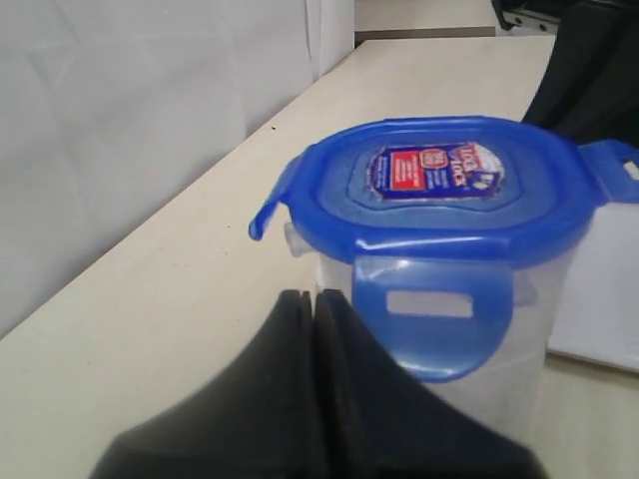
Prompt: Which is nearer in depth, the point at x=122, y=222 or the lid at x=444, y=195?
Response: The lid at x=444, y=195.

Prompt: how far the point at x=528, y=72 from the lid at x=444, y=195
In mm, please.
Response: ~664 mm.

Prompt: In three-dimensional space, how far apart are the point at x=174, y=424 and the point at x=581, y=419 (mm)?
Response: ~268 mm.

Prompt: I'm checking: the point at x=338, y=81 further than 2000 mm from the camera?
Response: Nope.

